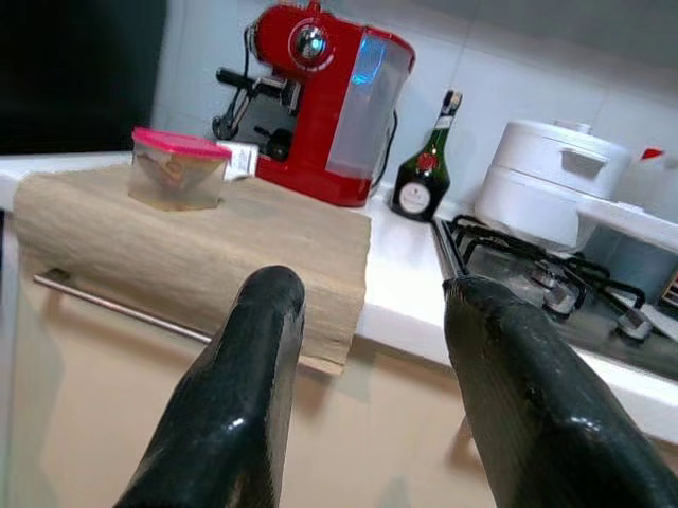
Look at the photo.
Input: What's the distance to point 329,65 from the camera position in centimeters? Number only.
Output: 64.9
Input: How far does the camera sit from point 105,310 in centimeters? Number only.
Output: 40.9
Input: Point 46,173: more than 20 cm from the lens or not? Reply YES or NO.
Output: YES
